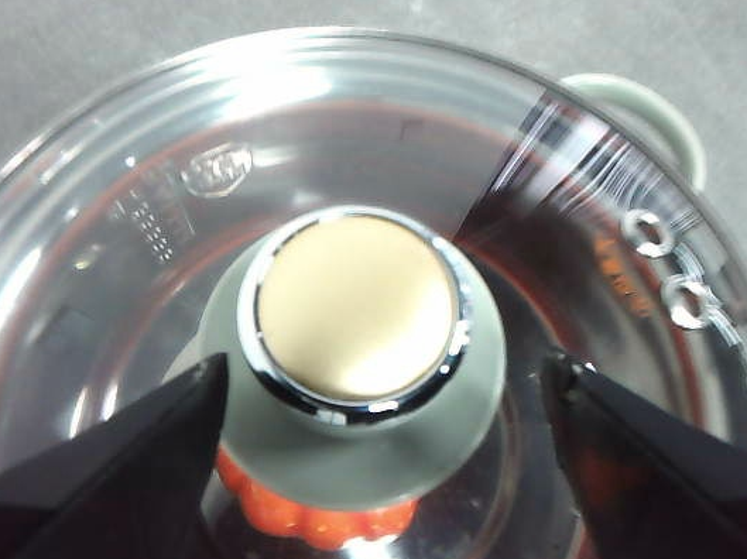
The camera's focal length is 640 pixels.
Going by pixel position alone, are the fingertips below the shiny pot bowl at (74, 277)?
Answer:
yes
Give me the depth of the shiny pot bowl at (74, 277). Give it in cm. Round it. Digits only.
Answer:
21
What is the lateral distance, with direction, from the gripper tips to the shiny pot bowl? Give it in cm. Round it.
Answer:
10 to the left
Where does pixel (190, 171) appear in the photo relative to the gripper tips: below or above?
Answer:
above
